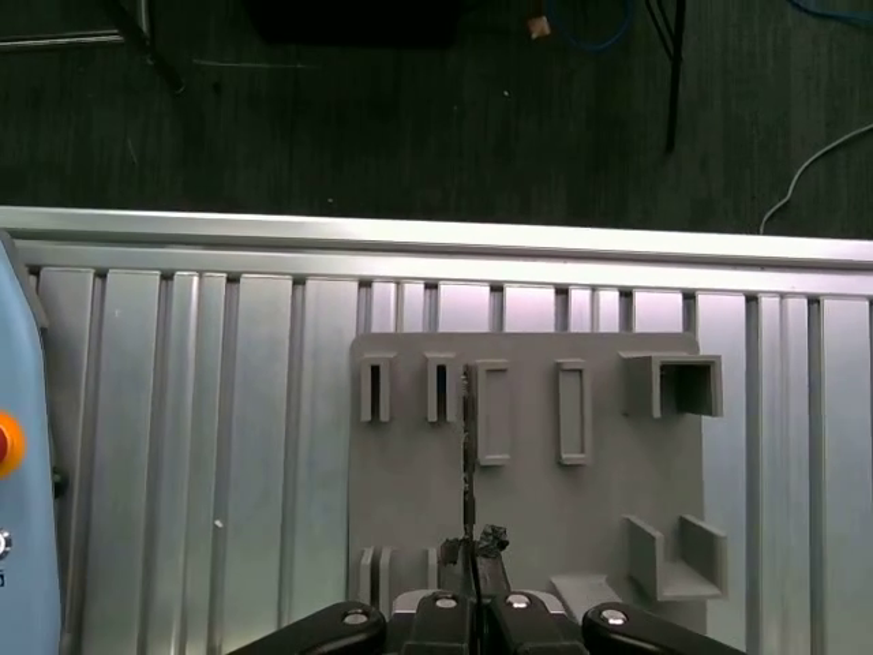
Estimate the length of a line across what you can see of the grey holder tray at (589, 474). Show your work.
True span: about 20.5 cm
Opposite edges: (349, 481), (701, 481)
Span in the image = 701 - 349 = 352 px
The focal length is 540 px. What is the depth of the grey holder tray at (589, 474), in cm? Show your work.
Distance = focal length * true span / span in the image = 540 * 20.5 / 352 = 31.4 cm
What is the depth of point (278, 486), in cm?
31.4
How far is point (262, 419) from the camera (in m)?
0.32
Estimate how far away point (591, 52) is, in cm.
115.5
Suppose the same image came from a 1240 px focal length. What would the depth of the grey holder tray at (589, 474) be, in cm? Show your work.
Distance = focal length * true span / span in the image = 1240 * 20.5 / 352 = 72.2 cm
